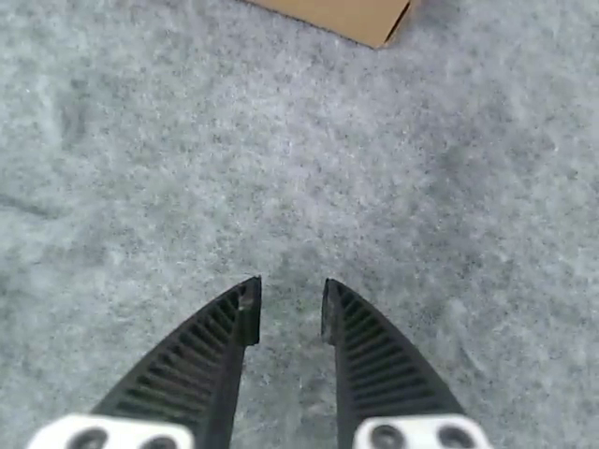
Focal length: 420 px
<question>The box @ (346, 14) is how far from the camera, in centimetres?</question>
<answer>14.9 cm</answer>
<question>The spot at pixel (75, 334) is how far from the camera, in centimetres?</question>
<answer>13.2 cm</answer>
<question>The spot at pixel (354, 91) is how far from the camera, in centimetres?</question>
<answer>15.7 cm</answer>
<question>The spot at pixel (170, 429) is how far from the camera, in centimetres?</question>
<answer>7.3 cm</answer>
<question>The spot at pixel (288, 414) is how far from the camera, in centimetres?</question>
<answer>13.7 cm</answer>
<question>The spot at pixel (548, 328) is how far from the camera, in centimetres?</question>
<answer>15.4 cm</answer>
